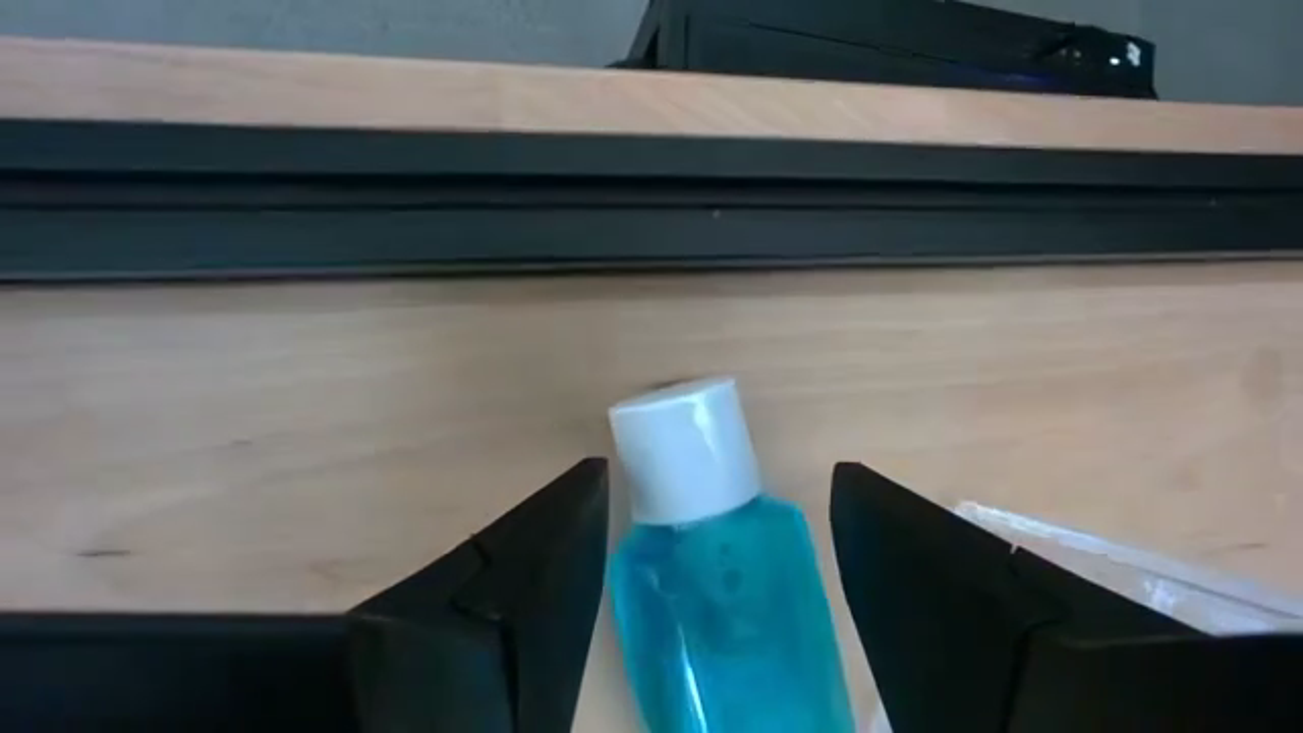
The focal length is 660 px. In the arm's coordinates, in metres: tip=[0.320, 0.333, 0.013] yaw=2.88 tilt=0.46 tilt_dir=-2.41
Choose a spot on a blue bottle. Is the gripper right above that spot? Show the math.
Blue bottle: pixel (717, 587)
Where the gripper would land: (718, 488)
Offset right in the picture: about -0.002 m
Offset up in the picture: about -0.015 m
Picture right, in the arm's axes = (cos(yaw), sin(yaw)) = (cos(2.88), sin(2.88)) = (-0.966, 0.259)
Picture up, in the arm's axes = (-sin(yaw), cos(yaw)) = (-0.259, -0.966)
Move = offset right * picture right + offset up * picture up = -0.002 * (-0.966, 0.259) + (-0.015) * (-0.259, -0.966) = (0.006, 0.014) m
Goal = tip + move = (0.320, 0.333) + (0.006, 0.014) = (0.326, 0.347) m
Length of the move = sqrt(0.006^2 + 0.014^2) = 0.015 m
Lined up (within 0.02 m)? 0.015 < 0.02, so yes
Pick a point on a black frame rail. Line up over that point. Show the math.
Black frame rail: pixel (137, 202)
Where the gripper would land: (718, 488)
Offset right in the picture: about -0.086 m
Offset up in the picture: about 0.043 m
Picture right, in the arm's axes = (cos(yaw), sin(yaw)) = (cos(2.88), sin(2.88)) = (-0.966, 0.259)
Picture up, in the arm's axes = (-sin(yaw), cos(yaw)) = (-0.259, -0.966)
Move = offset right * picture right + offset up * picture up = -0.086 * (-0.966, 0.259) + 0.043 * (-0.259, -0.966) = (0.072, -0.064) m
Goal = tip + move = (0.320, 0.333) + (0.072, -0.064) = (0.392, 0.269) m
Length of the move = sqrt(0.072^2 + (-0.064)^2) = 0.096 m
Lined up before moving (within 0.02 m)? 0.096 >= 0.02, so no
